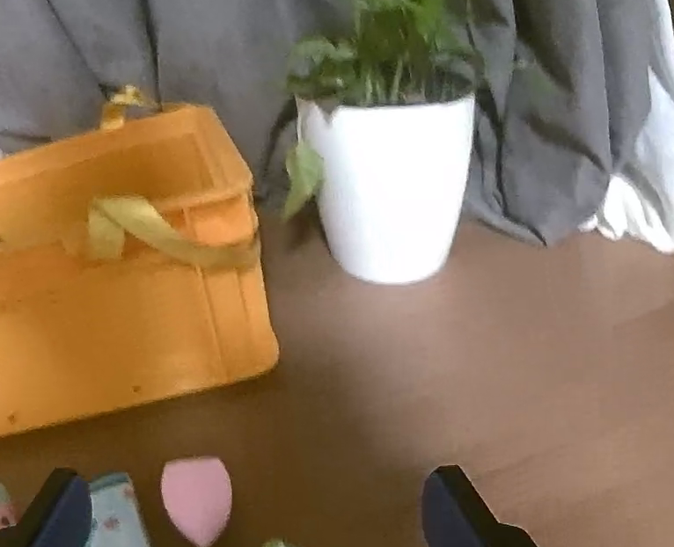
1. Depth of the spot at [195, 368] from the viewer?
about 13.6 in
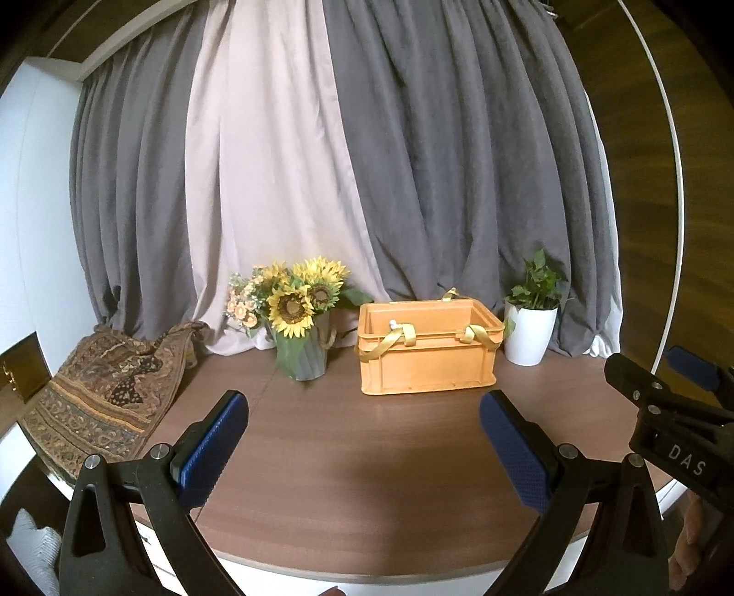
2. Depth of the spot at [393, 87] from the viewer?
about 19.6 in
